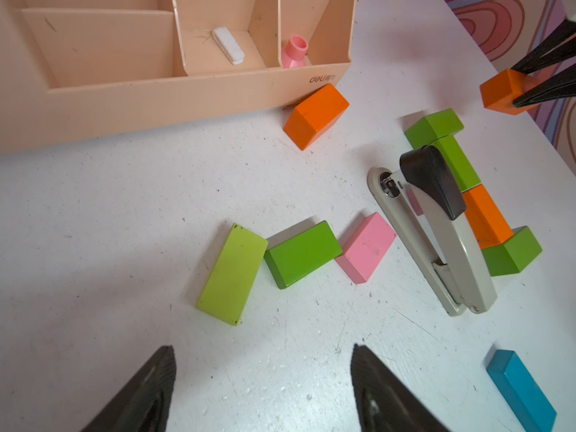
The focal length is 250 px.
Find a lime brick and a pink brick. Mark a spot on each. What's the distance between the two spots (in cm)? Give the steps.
Lime brick: pixel (226, 292), depth ≈ 16.5 cm
Pink brick: pixel (365, 248), depth ≈ 21.2 cm
Offset in the image plane ≈ 11.3 cm
Depth offset = 21.2 − 16.5 = 4.7 cm
Straight-line distance = √(offset in the image plane² + depth offset²) = √(11.3² + 4.7²) = 12.2 cm
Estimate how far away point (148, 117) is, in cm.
18.2
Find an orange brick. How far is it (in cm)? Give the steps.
Location: (318, 112)
Edge pixels: (290, 137), (339, 93)
Apparent size = √((339 − 290)² + (137 − 93)²) = 66 px
True size ≈ 6.4 cm
Distance = focal length × true size ÷ apparent size = 250 × 6.4 ÷ 66 = 24.2 cm
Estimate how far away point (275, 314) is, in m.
0.18
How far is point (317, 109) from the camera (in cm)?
22.8
